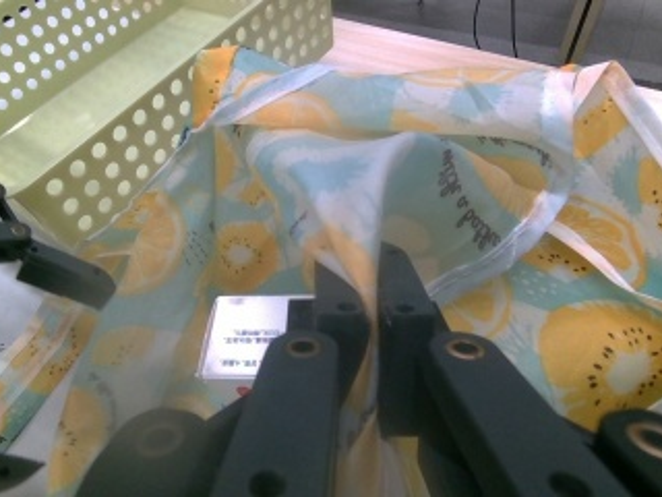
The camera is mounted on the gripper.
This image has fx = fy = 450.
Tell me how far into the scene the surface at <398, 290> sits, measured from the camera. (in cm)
Approximately 8.4 cm
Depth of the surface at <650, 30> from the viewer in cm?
Approximately 138.9 cm
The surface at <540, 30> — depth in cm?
Approximately 145.0 cm
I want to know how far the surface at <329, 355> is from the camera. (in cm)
Approximately 6.7 cm
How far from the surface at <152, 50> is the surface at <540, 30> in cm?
Approximately 142.5 cm
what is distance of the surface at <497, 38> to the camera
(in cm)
Approximately 146.7 cm
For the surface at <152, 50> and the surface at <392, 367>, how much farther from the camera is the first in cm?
Approximately 34.1 cm
